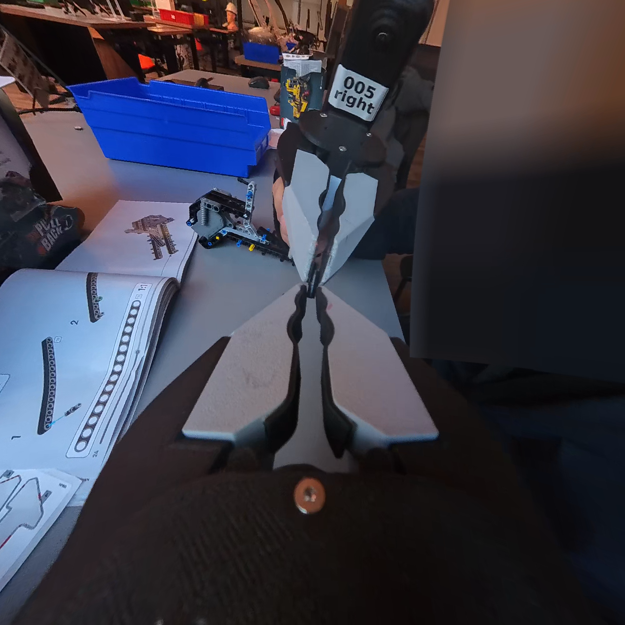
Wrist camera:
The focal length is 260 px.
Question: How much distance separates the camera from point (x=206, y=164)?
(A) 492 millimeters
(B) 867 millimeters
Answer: (A) 492 millimeters

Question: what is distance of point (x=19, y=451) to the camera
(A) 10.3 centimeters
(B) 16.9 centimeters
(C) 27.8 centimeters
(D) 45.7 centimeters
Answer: (B) 16.9 centimeters

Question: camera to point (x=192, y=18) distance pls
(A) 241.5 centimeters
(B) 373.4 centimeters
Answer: (B) 373.4 centimeters

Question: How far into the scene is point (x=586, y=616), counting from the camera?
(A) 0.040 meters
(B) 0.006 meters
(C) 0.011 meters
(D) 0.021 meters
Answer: (A) 0.040 meters

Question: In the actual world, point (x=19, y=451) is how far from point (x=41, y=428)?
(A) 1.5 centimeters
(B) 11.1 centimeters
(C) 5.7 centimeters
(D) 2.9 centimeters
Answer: (A) 1.5 centimeters

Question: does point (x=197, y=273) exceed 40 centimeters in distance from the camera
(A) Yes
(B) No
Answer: (B) No

